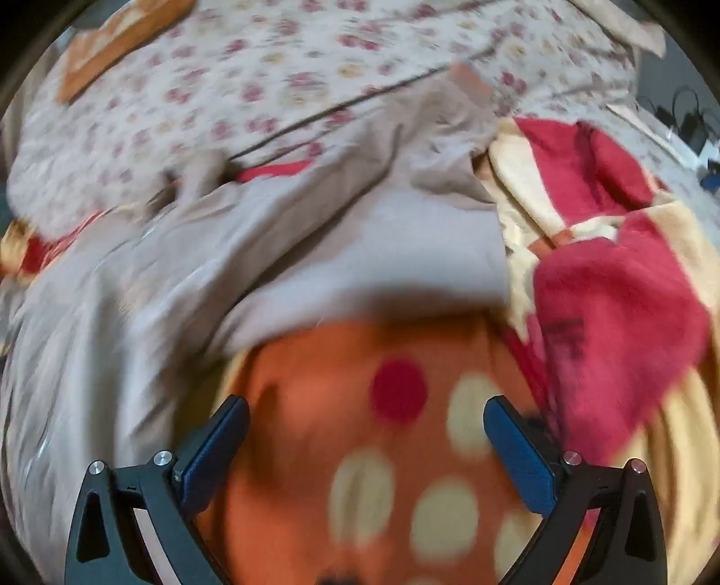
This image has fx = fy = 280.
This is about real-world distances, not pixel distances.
The distance from pixel (558, 349) to pixel (412, 310) is 3 inches.
In this image, the depth of pixel (246, 114) is roughly 10 inches.
Pixel (205, 216) appears at a camera distance of 8 inches.
In terms of distance to the camera, between pixel (502, 479) and pixel (516, 455) the larger belongs to pixel (502, 479).
Looking through the camera, pixel (240, 419) is about 4 inches away.
The scene depth at pixel (412, 310) is 6 inches.
Measured from the camera, pixel (558, 349) is 5 inches away.
